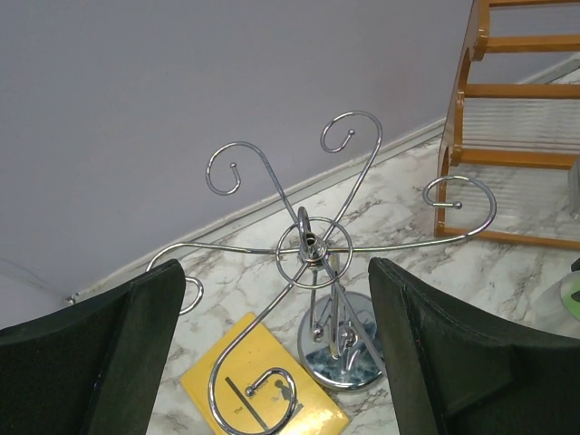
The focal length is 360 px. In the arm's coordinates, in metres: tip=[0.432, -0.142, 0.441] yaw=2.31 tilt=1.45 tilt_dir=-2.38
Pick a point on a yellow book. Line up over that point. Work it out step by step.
Yellow book: at (252, 414)
Where the gripper would land: (344, 394)
Gap right in the image ≈ -0.131 m
Gap up in the image ≈ -0.023 m
Image right, in the arm's axes = (cos(yaw), sin(yaw)) = (cos(2.31), sin(2.31)) = (-0.674, 0.739)
Image up, in the arm's axes = (-sin(yaw), cos(yaw)) = (-0.739, -0.674)
Move = gap right × image right + gap up × image up = -0.131 × (-0.674, 0.739) + (-0.023) × (-0.739, -0.674) = (0.105, -0.081) m
Goal = tip + move = (0.432, -0.142) + (0.105, -0.081) = (0.537, -0.223) m
Length of the move = √(0.105² + (-0.081)²) = 0.133 m
Lined up already (within 0.02 m)? 0.133 ≥ 0.02, so no
